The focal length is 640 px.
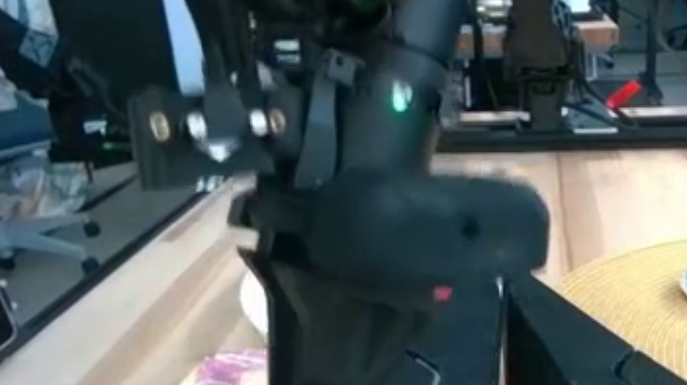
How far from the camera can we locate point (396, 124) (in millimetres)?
230

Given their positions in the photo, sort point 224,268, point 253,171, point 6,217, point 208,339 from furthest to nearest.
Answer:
point 6,217 → point 224,268 → point 208,339 → point 253,171

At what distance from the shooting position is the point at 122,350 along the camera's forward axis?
1.463 ft

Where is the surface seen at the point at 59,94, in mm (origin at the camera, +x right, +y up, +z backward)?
(-355, 125, -881)

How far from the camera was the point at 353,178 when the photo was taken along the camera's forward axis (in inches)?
6.90

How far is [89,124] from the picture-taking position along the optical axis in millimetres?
899

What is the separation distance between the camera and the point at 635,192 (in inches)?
22.94

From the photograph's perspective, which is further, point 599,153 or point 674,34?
point 674,34

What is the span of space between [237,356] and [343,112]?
0.152 metres

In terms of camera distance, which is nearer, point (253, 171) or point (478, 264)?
point (478, 264)

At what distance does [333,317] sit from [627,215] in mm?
406

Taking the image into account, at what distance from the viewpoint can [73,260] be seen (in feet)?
8.373

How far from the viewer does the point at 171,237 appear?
624 millimetres

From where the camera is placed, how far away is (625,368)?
6.6 cm

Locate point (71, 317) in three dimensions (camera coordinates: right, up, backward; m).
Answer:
(-0.195, -0.092, -0.501)

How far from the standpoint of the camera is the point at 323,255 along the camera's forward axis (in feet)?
0.590

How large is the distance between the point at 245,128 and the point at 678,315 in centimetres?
31.6

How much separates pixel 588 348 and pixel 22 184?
2.910m

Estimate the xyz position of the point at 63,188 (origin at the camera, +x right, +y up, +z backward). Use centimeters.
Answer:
(-115.0, 1.5, -288.5)

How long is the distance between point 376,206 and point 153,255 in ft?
1.518

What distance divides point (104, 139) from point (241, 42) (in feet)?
2.462

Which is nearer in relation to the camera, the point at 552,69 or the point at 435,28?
the point at 435,28

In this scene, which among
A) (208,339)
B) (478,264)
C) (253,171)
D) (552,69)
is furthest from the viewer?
(552,69)
